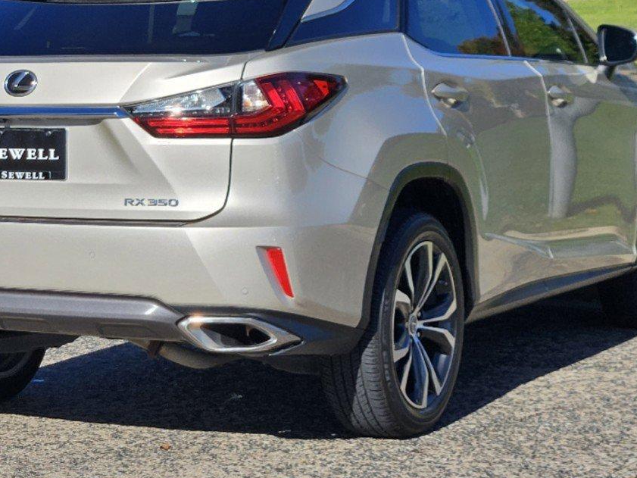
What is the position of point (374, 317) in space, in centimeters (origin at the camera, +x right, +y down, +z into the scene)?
(19, 27, 526)

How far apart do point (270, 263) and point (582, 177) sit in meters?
2.42

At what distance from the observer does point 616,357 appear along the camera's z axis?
715 cm

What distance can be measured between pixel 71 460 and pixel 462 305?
1.58 metres

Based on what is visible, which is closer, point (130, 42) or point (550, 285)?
point (130, 42)

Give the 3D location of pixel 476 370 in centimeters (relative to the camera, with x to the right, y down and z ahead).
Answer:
(71, 59, 689)

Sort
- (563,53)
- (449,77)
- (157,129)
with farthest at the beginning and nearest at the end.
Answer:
(563,53)
(449,77)
(157,129)

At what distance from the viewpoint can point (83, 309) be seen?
4.88 m

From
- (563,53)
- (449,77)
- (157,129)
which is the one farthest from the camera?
(563,53)

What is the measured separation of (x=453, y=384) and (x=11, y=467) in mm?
1672

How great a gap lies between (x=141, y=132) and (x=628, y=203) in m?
3.21

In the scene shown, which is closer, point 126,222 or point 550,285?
point 126,222

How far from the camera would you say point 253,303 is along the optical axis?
15.7 ft

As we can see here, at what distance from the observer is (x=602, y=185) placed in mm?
6964

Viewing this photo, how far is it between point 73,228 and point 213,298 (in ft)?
1.71

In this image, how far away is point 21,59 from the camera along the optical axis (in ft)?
16.4

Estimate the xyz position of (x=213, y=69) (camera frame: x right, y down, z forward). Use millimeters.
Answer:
(-331, -537, 4739)

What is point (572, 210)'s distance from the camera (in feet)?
21.8

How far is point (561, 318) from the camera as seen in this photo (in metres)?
8.25

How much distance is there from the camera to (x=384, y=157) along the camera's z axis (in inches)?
202

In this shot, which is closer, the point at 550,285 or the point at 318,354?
the point at 318,354

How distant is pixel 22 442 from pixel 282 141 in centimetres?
169

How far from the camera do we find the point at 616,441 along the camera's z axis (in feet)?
18.3
